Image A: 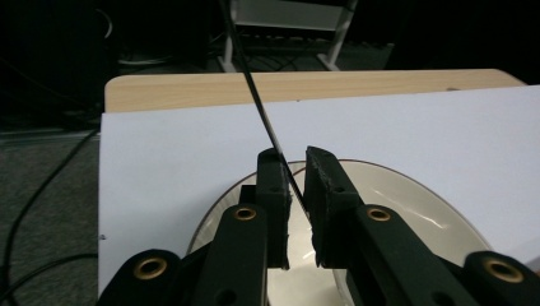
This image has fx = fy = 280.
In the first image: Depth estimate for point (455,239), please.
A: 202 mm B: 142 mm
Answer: B: 142 mm
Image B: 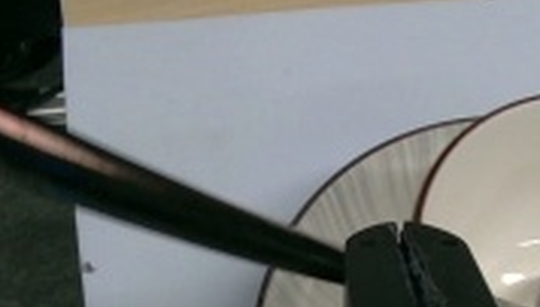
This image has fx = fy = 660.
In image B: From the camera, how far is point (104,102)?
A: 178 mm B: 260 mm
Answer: B: 260 mm
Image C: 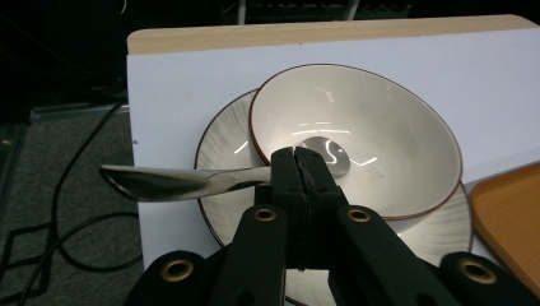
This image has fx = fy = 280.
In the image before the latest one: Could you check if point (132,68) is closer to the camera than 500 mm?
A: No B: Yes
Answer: B: Yes
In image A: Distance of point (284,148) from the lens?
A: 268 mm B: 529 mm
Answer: A: 268 mm
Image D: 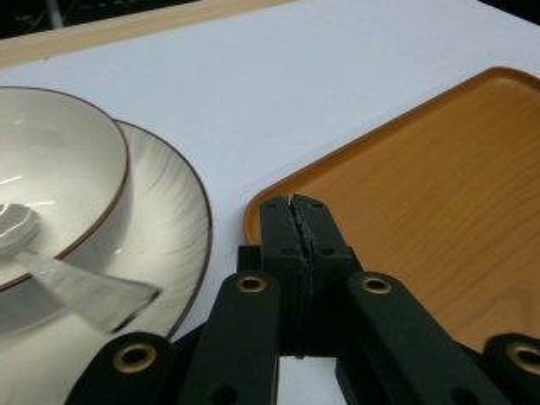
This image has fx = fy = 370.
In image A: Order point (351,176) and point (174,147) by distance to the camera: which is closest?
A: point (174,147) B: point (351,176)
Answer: B: point (351,176)
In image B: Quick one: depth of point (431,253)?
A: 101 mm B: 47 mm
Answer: A: 101 mm
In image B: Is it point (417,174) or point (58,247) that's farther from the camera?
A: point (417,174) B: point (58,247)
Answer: B: point (58,247)
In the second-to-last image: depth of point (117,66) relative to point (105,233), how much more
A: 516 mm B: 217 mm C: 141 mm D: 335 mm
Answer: D: 335 mm
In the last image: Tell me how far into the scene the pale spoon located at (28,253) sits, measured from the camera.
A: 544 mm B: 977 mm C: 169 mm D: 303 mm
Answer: C: 169 mm
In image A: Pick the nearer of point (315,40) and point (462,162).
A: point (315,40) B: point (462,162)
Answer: B: point (462,162)
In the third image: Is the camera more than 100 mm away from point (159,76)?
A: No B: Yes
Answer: B: Yes
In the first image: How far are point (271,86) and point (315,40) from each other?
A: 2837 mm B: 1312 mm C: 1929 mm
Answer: C: 1929 mm
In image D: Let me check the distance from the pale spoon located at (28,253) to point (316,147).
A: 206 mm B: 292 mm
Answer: A: 206 mm
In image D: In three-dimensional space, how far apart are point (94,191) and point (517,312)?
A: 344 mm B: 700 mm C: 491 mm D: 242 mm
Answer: D: 242 mm
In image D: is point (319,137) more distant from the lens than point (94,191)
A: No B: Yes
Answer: B: Yes
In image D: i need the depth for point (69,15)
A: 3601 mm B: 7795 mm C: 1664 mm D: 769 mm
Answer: C: 1664 mm
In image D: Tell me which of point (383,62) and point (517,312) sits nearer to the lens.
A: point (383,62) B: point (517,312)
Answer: B: point (517,312)
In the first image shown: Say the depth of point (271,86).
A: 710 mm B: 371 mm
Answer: B: 371 mm
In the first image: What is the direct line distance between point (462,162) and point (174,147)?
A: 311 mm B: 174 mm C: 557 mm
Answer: A: 311 mm
